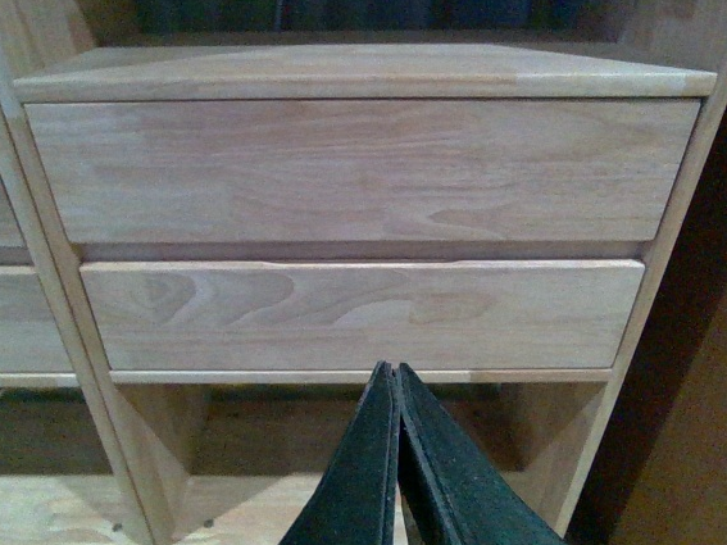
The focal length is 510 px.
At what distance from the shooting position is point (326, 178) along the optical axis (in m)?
0.430

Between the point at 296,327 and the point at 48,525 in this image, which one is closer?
the point at 296,327

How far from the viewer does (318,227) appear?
455 millimetres

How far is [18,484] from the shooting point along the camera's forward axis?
82.9 centimetres

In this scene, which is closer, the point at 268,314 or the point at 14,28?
the point at 14,28

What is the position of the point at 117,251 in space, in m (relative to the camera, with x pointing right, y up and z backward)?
(-0.235, 0.020, -0.478)

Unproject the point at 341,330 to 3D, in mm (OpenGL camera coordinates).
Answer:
(-22, -59, -521)

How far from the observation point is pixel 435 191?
43.9 cm

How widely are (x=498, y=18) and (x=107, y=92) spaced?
561 millimetres

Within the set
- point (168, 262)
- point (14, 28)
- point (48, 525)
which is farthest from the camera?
point (48, 525)

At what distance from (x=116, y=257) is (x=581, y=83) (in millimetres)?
435

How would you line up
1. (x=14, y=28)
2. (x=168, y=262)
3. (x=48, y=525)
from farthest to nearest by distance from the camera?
(x=48, y=525) > (x=168, y=262) > (x=14, y=28)

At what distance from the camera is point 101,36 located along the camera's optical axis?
0.529 m

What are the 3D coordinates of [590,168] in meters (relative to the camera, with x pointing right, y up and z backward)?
(0.190, 0.087, -0.431)

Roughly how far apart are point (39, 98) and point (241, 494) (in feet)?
2.165

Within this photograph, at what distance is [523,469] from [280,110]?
0.721 m

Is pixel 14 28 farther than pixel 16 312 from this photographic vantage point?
No

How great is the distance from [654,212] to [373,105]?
266 millimetres

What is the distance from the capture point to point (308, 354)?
53.8cm

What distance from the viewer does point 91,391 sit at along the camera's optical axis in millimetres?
560

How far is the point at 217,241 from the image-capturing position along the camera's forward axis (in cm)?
46.3

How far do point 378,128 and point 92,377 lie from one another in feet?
1.344

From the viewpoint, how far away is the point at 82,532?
761 mm
